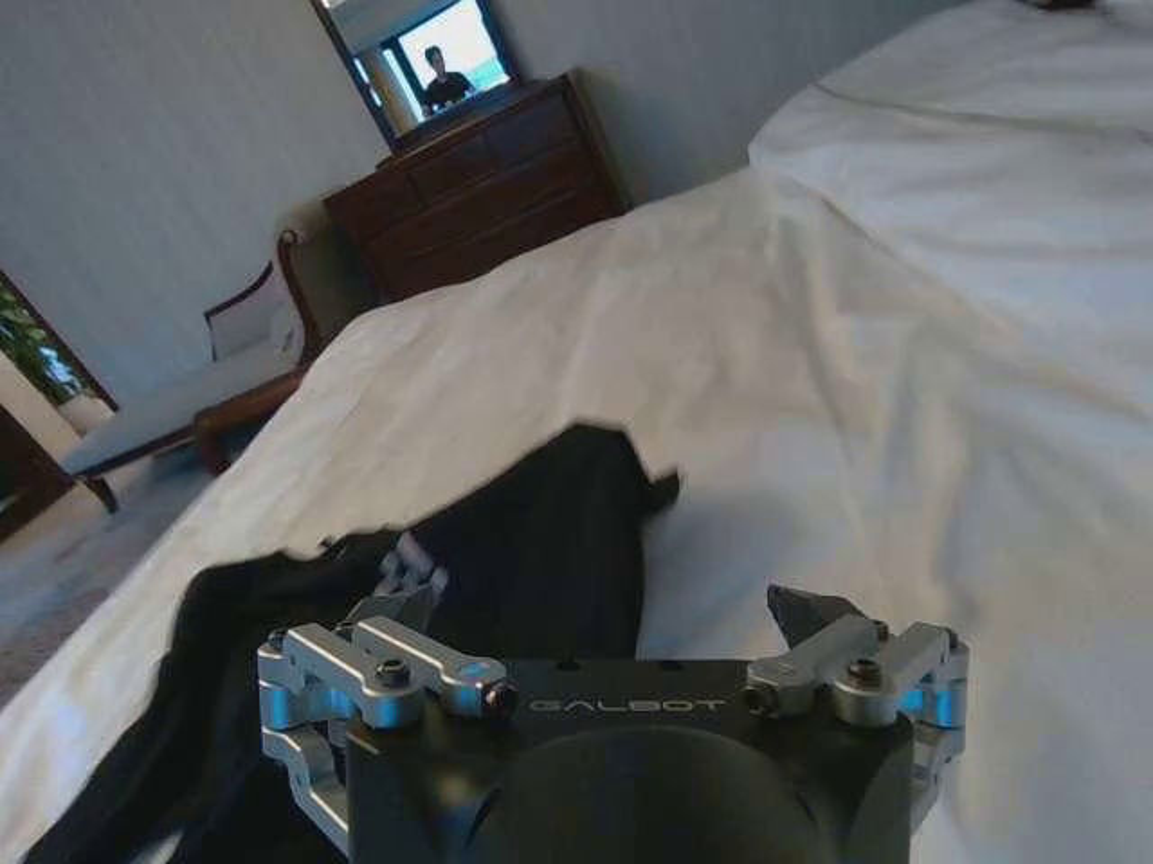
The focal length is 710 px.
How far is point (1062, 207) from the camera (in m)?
0.50
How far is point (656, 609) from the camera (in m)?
0.46
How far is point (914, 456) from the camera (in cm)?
46.9
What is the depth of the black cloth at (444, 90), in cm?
321.7
